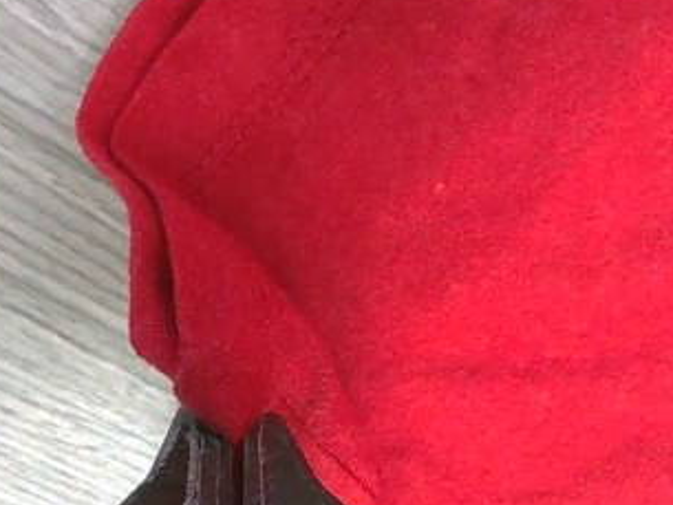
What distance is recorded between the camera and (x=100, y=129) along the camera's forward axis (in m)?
0.15

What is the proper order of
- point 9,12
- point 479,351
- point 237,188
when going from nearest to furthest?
point 9,12, point 237,188, point 479,351

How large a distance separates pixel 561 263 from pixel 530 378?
0.087ft

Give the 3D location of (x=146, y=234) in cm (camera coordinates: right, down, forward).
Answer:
(-3.4, -0.3, 15.2)

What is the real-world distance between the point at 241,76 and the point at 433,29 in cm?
3.5

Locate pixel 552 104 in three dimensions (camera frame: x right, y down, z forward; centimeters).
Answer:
(4.0, -2.8, 17.0)

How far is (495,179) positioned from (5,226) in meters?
0.09

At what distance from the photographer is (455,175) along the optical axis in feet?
0.56

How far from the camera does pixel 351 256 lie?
0.559ft

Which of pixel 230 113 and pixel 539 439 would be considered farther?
pixel 539 439

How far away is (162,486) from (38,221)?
2.82 inches

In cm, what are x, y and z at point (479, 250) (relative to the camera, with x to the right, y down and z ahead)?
(2.8, 0.0, 17.6)

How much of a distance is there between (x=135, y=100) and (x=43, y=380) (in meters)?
0.06

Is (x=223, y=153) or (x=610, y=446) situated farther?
(x=610, y=446)

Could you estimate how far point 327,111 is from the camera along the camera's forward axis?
16.1cm

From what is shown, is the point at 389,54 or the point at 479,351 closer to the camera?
the point at 389,54

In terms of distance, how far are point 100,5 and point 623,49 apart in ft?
0.31

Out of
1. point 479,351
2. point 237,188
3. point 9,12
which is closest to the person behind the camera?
point 9,12

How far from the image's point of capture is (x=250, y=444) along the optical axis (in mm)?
121

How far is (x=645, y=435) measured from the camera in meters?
0.20

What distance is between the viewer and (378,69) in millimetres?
161

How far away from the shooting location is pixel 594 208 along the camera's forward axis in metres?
0.18

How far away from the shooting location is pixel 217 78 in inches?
6.03
